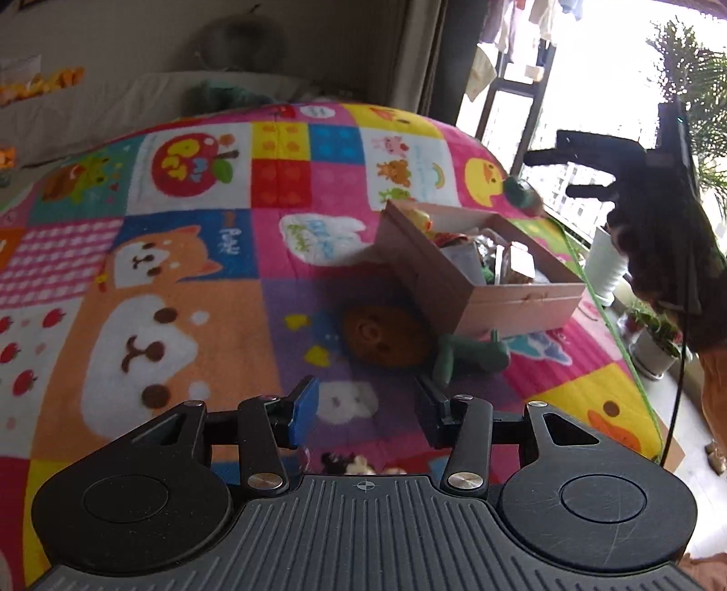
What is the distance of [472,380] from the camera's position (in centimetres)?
28.1

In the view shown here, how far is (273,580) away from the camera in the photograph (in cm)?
3.7

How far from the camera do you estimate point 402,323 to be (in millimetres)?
328

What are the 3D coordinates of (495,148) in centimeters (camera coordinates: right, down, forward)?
(128.7, -148.9, 292.4)

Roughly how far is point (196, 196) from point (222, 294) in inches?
9.55

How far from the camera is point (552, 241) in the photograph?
2.036 feet

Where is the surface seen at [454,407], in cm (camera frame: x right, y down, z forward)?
(2.8, 3.3, 9.9)

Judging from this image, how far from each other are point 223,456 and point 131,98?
4.123 feet

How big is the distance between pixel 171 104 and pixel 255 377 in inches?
44.50

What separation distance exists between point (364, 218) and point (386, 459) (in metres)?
0.389

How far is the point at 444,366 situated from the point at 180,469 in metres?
0.237

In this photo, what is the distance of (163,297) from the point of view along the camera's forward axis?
0.921ft

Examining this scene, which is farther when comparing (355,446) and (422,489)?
(355,446)

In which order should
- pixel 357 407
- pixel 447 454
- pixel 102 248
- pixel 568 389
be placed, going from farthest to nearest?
1. pixel 102 248
2. pixel 568 389
3. pixel 357 407
4. pixel 447 454

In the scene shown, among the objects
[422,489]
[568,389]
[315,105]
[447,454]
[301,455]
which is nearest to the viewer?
[422,489]

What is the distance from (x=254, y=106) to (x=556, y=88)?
2.575 m

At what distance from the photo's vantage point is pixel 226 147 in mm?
480

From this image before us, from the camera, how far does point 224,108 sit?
876 mm

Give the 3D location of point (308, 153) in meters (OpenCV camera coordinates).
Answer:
(-0.095, -0.248, 0.531)

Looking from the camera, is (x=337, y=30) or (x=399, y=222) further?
(x=337, y=30)

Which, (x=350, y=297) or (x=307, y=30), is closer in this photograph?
(x=350, y=297)

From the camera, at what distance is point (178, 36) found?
865 mm

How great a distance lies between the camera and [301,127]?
1.782 ft
